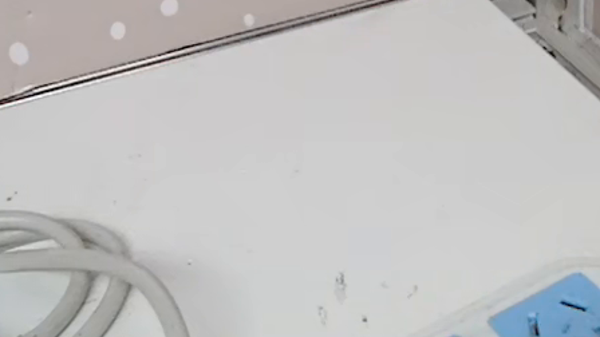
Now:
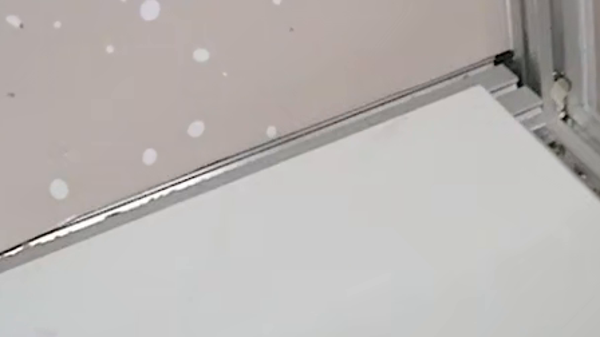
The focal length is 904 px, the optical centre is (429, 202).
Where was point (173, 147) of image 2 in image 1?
[143, 23]
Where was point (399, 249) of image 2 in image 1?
[368, 120]
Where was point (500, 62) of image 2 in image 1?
out of view
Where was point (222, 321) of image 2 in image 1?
[172, 175]
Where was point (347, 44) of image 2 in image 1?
out of view
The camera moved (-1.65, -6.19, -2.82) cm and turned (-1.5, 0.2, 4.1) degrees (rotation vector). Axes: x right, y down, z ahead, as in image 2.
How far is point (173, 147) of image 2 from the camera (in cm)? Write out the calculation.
Match in image 1: (143, 23)
Lens distortion: small, but non-square pixels can throw off triangulation
Depth ≈ 51.2 cm
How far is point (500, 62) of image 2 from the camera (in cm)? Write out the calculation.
Match in image 1: out of view, so can't triangulate
Depth ≈ 57.1 cm
